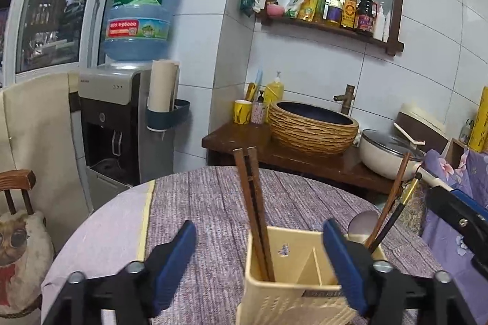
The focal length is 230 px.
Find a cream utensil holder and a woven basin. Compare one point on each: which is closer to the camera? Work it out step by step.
Cream utensil holder: pixel (302, 307), depth: about 17.0 cm
Woven basin: pixel (310, 129), depth: about 74.9 cm
Depths: 17.0 < 74.9
Answer: cream utensil holder
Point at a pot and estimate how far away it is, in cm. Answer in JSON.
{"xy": [382, 150], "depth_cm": 69.7}
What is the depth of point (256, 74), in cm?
112.2
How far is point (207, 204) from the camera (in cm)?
46.6
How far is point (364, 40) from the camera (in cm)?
87.1
